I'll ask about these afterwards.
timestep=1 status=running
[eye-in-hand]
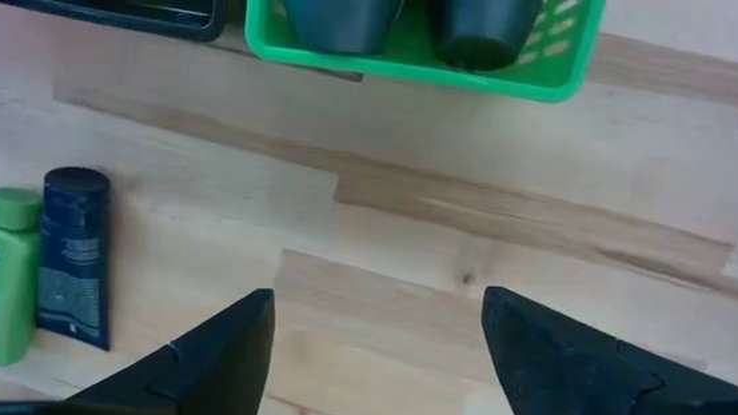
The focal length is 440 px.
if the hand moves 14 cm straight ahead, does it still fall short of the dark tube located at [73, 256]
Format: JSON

{"estimate": false}

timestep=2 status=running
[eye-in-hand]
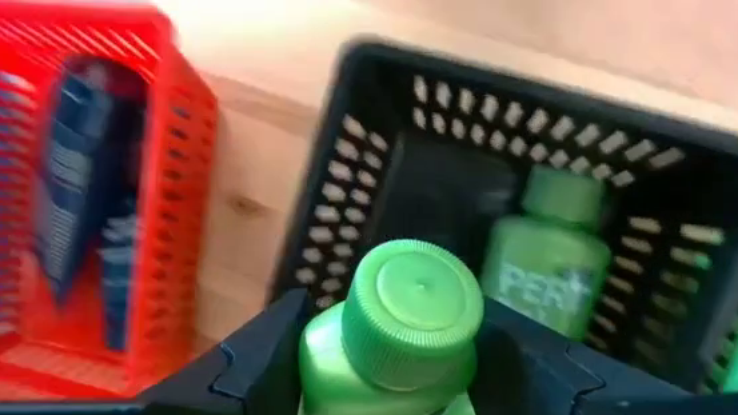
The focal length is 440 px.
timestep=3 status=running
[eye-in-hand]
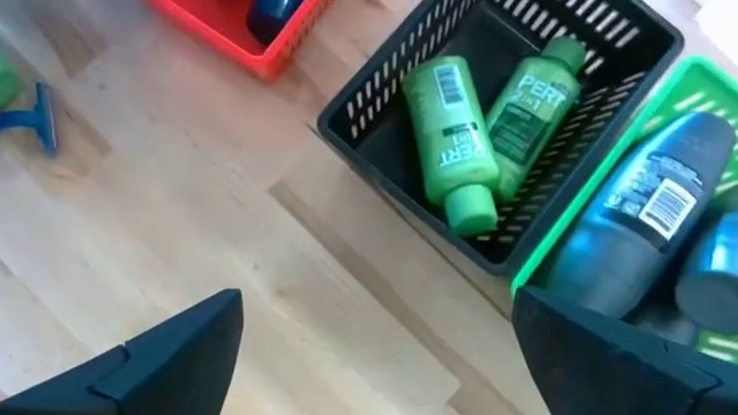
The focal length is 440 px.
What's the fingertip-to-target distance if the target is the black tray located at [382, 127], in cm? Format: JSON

{"estimate_cm": 16.5}

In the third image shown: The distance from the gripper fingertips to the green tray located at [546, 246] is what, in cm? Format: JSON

{"estimate_cm": 11.9}

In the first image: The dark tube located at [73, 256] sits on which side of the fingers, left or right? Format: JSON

{"estimate": "left"}

